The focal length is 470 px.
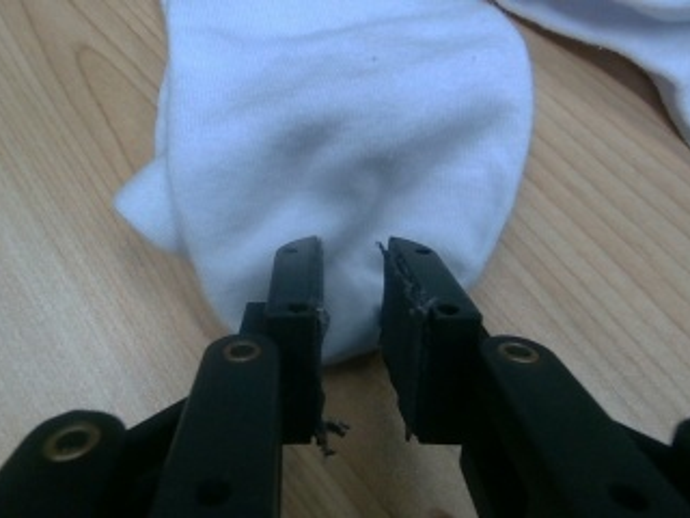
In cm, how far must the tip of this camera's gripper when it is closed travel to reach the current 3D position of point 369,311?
1.8

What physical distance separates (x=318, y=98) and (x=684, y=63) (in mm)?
112

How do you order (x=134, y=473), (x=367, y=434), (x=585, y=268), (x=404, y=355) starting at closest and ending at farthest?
(x=134, y=473) → (x=404, y=355) → (x=367, y=434) → (x=585, y=268)

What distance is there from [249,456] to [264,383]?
0.042ft

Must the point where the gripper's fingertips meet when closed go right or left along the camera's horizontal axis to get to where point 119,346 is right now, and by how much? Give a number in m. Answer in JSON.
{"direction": "left", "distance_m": 0.052}

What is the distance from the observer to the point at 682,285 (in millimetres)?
129

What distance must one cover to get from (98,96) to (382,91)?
84mm

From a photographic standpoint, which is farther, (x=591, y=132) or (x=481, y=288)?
(x=591, y=132)

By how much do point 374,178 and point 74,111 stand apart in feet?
0.293

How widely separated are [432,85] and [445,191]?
0.023m

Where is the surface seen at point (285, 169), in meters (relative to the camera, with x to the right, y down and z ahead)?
(-0.013, -0.019, 0.098)

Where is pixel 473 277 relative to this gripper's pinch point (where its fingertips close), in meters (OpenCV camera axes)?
(0.029, -0.005, -0.007)

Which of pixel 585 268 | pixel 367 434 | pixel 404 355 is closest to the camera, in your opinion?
pixel 404 355

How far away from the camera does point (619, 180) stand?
0.138 m

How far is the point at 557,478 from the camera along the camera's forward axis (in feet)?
0.167

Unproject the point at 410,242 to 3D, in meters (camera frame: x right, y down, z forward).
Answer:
(0.013, -0.003, 0.096)

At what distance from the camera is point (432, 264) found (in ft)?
0.289

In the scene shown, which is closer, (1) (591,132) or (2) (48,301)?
(2) (48,301)

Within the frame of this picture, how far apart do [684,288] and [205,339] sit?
0.404 ft

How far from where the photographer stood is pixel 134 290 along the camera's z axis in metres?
0.111

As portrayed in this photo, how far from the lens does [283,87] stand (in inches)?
3.98

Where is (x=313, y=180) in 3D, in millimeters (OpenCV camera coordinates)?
(-7, -17, 99)

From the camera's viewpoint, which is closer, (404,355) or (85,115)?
(404,355)

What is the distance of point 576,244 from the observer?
130mm

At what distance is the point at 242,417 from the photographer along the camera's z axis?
0.186ft

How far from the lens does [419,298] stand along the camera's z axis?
7.9 centimetres

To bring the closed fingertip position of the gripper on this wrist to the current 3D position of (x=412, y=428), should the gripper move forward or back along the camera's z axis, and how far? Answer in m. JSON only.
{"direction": "back", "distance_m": 0.033}
